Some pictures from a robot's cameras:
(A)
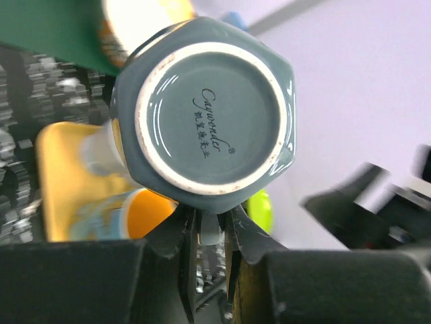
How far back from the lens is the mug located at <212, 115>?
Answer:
roughly 80 millimetres
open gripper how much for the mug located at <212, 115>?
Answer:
roughly 61 millimetres
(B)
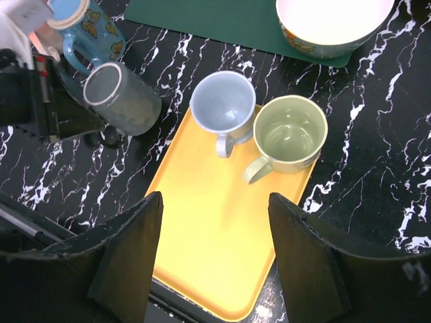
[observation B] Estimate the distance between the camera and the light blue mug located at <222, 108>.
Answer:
roughly 387 millimetres
